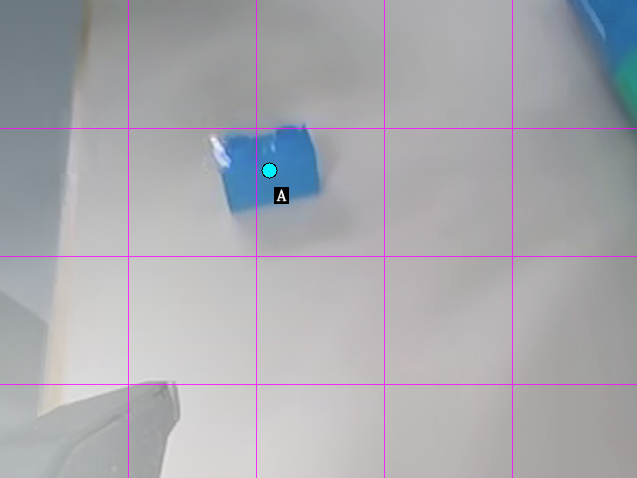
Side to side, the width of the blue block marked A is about 33 millimetres.
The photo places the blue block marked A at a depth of 264 millimetres.
